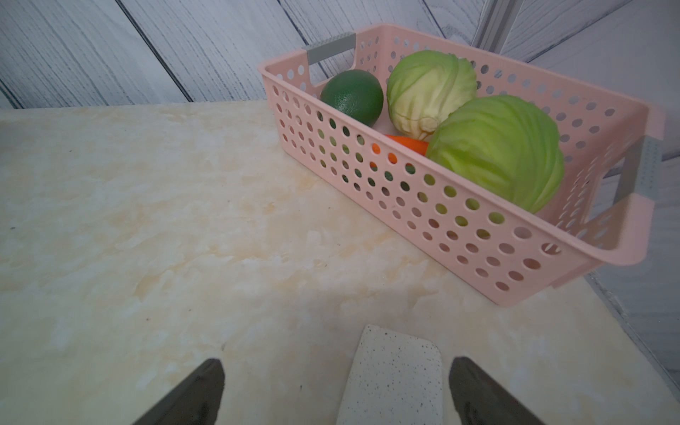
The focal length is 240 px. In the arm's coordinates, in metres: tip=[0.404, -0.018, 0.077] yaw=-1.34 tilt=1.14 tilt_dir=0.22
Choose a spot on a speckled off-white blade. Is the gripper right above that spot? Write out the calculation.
Speckled off-white blade: at (394, 379)
Spot straight below the gripper: (334, 378)
Offset right in the picture: about 0.037 m
Offset up in the picture: about 0.000 m
Picture right, in the arm's axes = (cos(yaw), sin(yaw)) = (cos(-1.34), sin(-1.34)) = (0.229, -0.973)
Picture up, in the arm's axes = (-sin(yaw), cos(yaw)) = (0.973, 0.229)
Move = offset right * picture right + offset up * picture up = 0.037 * (0.229, -0.973) + 0.000 * (0.973, 0.229) = (0.008, -0.036) m
New position = tip + move = (0.404, -0.018) + (0.008, -0.036) = (0.412, -0.054) m
Distance to move = sqrt(0.008^2 + (-0.036)^2) = 0.037 m
Lined up (within 0.02 m)? 0.037 >= 0.02, so no
